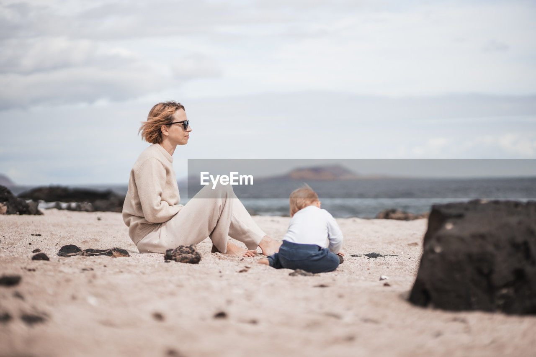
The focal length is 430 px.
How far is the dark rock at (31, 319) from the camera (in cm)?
225.0
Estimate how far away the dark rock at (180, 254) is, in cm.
430.5
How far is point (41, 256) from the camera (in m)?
3.906
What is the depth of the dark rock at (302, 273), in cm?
396.9
